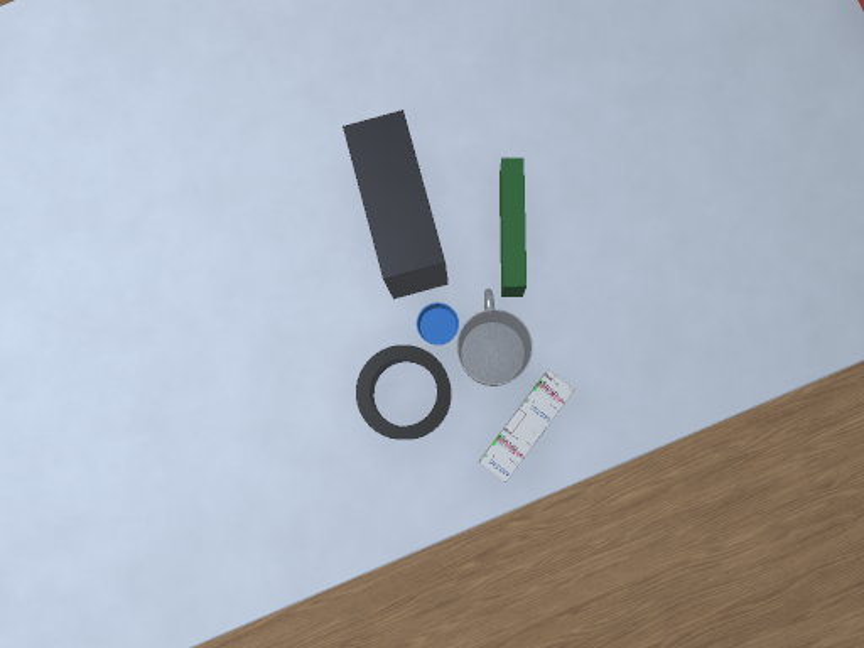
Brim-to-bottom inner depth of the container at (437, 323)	2 cm
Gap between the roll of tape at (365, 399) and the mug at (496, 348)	2 cm
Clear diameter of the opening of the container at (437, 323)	5 cm
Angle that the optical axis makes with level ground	82°
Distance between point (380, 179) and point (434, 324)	19 cm
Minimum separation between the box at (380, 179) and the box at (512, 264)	6 cm
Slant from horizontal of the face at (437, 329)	0°
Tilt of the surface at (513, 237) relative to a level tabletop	0°
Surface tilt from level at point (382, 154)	0°
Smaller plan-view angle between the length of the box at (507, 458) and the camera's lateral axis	53°
